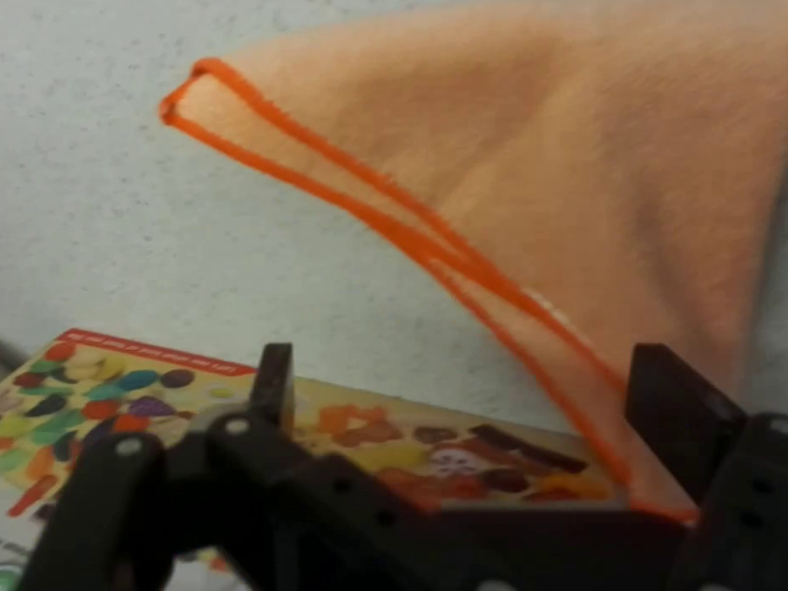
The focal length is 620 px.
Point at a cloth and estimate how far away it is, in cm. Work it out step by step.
Location: (552, 150)
Edges: (166, 97), (763, 255)
Span in pixels = sqrt((763 - 166)^2 + (255 - 97)^2) = 618 px
Physical span: about 20.3 cm
Depth = focal length * physical span / span in pixels = 620 * 20.3 / 618 = 20.4 cm
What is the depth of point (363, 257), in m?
0.25
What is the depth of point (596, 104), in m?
0.18
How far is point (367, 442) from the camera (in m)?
0.26
